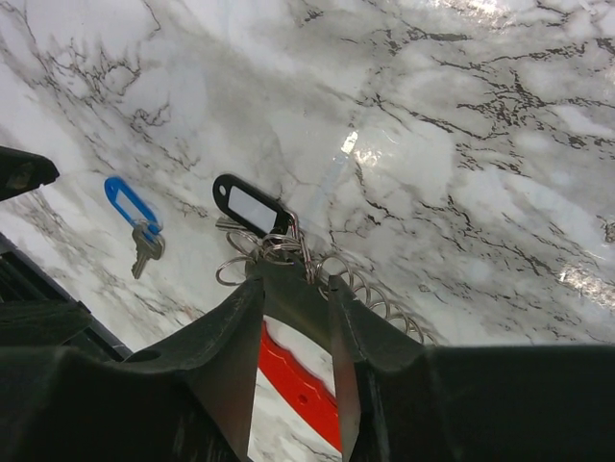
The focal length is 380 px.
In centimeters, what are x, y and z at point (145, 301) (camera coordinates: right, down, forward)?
(-12.1, 5.0, 27.6)

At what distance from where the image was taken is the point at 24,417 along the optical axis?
0.031 m

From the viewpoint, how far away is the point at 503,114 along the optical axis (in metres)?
0.128

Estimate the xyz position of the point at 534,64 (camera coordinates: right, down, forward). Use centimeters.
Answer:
(7.2, -5.3, 11.9)

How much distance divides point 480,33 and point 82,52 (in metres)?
0.210

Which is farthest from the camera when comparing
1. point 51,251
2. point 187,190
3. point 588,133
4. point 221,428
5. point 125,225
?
point 51,251

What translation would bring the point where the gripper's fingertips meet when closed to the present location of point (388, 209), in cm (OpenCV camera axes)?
(3.9, -3.0, 1.1)

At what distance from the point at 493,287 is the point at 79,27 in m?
0.249

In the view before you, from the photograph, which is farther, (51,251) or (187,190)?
(51,251)

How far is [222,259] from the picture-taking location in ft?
0.722

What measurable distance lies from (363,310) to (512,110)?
85 millimetres

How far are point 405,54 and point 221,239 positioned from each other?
134 mm

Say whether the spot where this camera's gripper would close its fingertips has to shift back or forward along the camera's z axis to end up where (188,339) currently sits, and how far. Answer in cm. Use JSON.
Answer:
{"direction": "back", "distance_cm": 6.4}

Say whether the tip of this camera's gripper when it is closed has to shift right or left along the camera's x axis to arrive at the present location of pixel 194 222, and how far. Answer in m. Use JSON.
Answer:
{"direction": "left", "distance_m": 0.061}

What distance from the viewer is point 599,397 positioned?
0.031 meters

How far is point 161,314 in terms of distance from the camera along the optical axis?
0.890 ft

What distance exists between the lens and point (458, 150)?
0.454 feet

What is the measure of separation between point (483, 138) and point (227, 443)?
124 millimetres

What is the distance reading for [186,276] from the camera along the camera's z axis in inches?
9.51

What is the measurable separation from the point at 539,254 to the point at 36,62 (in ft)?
0.974

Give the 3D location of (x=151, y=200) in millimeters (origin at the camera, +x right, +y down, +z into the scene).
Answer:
(-98, -20, 231)

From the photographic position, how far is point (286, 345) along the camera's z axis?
221 millimetres

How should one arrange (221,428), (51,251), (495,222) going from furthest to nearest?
(51,251), (495,222), (221,428)

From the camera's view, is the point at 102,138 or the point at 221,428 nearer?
the point at 221,428

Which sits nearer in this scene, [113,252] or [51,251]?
[113,252]

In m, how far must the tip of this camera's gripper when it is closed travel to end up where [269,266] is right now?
0.053

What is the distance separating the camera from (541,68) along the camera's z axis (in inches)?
4.65
